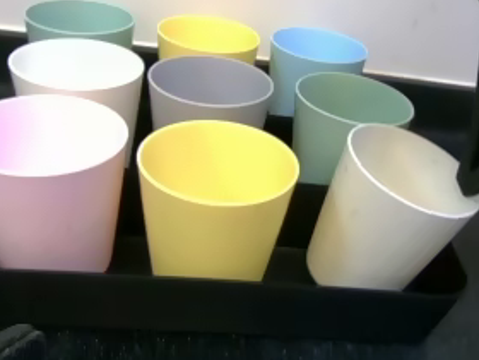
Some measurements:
Horizontal move in the image needed to bring the yellow cup at pixel (216,165) to the pink cup at pixel (38,144): left.
Moving the yellow cup at pixel (216,165) over to the black tray at pixel (125,299) requires a horizontal shift in the frame to the left.
Vertical direction in the photo, the black tray at pixel (125,299) to the pink cup at pixel (38,144): up.
For it to be horizontally centred in the picture, the white cup at pixel (399,210) would have to travel to the left.
